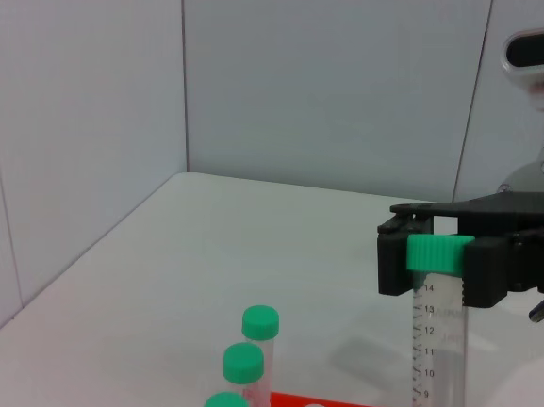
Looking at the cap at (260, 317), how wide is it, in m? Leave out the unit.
0.020
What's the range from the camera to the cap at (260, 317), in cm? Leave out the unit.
32.1
